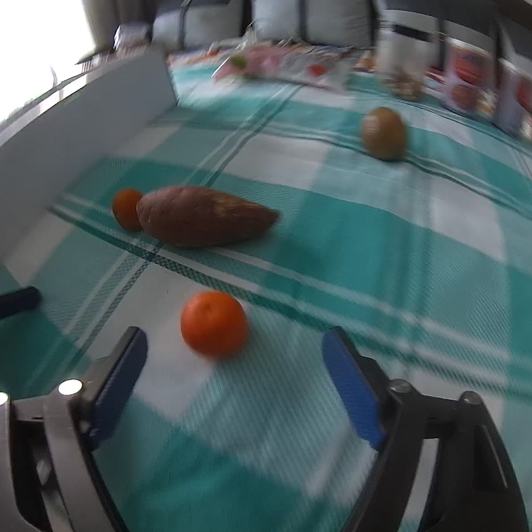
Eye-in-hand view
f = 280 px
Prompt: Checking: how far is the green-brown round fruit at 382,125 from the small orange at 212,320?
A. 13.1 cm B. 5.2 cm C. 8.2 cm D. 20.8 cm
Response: D

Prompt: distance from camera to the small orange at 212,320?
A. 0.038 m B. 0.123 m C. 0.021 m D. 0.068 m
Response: B

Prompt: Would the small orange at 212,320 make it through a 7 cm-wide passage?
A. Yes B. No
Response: A

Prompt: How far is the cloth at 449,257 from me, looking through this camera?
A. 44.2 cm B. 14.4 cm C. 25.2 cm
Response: B

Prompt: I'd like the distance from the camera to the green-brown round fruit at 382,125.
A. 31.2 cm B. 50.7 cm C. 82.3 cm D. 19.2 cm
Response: D

